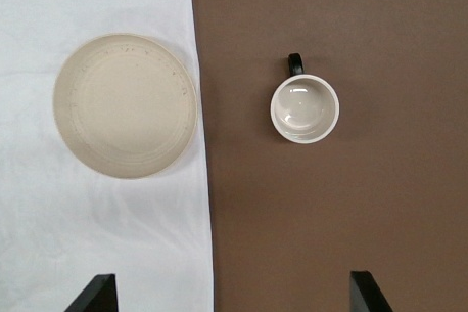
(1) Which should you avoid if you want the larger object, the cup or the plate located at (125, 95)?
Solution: the cup
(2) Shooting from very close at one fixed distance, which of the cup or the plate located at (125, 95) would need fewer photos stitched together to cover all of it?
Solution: the cup
